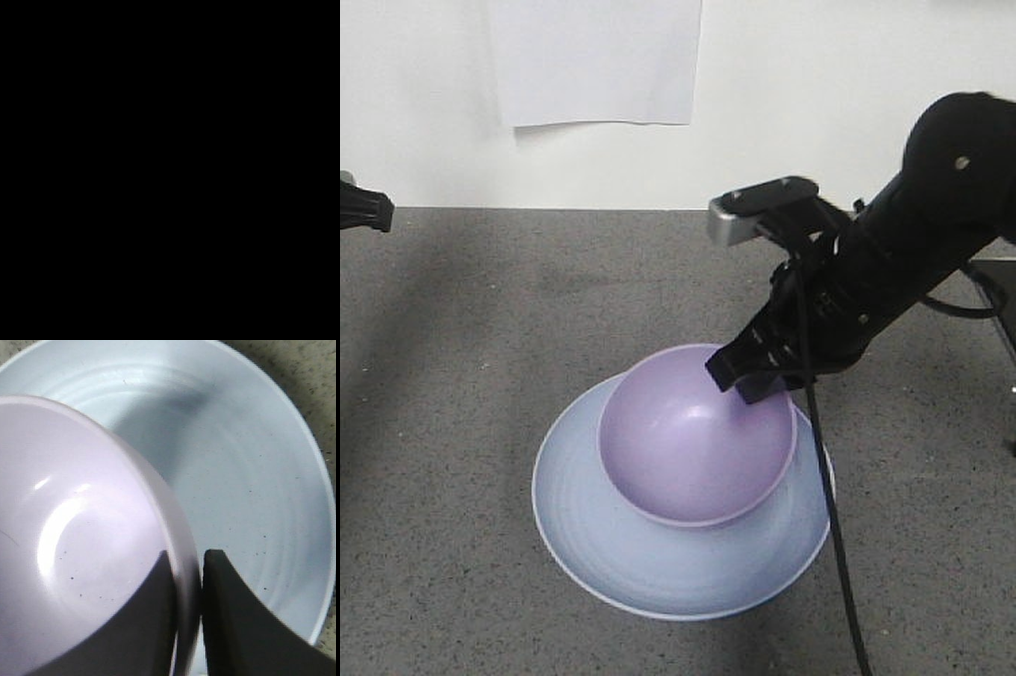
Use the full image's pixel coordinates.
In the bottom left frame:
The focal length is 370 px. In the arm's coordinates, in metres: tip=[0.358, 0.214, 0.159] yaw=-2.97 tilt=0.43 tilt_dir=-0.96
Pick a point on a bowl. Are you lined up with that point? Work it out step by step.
Bowl: pixel (45, 542)
Spot straight below the gripper: (195, 577)
Error right in the image ≈ -0.074 m
Error up in the image ≈ 0.004 m
Image right, in the arm's axes = (cos(yaw), sin(yaw)) = (cos(-2.97), sin(-2.97)) = (-0.985, -0.171)
Image up, in the arm's axes = (-sin(yaw), cos(yaw)) = (0.171, -0.985)
Move = error right × image right + error up × image up = -0.074 × (-0.985, -0.171) + 0.004 × (0.171, -0.985) = (0.074, 0.009) m
New position = tip + move = (0.358, 0.214) + (0.074, 0.009) = (0.432, 0.223) m
Length of the move = √(0.074² + 0.009²) = 0.075 m
Lined up (within 0.02 m)? 0.075 ≥ 0.02, so no
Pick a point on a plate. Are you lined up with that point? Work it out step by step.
Plate: pixel (253, 467)
Spot straight below the gripper: (195, 577)
Error right in the image ≈ 0.017 m
Error up in the image ≈ 0.043 m
Image right, in the arm's axes = (cos(yaw), sin(yaw)) = (cos(-2.97), sin(-2.97)) = (-0.985, -0.171)
Image up, in the arm's axes = (-sin(yaw), cos(yaw)) = (0.171, -0.985)
Move = error right × image right + error up × image up = 0.017 × (-0.985, -0.171) + 0.043 × (0.171, -0.985) = (-0.009, -0.045) m
New position = tip + move = (0.358, 0.214) + (-0.009, -0.045) = (0.349, 0.169) m
Length of the move = √((-0.009)² + (-0.045)²) = 0.046 m
Lined up (within 0.02 m)? 0.046 ≥ 0.02, so no
